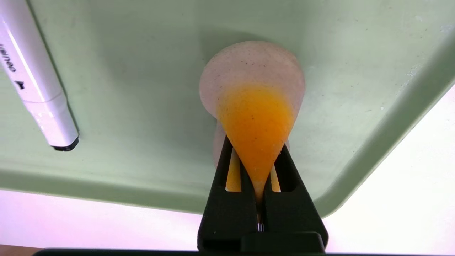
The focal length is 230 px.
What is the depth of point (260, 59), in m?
0.090
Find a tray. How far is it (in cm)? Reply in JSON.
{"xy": [133, 48], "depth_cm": 10.9}
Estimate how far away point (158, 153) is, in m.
0.153
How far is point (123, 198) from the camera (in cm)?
17.5
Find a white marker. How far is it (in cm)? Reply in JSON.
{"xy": [24, 57], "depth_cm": 9.7}
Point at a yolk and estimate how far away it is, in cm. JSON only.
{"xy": [255, 111], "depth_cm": 8.4}
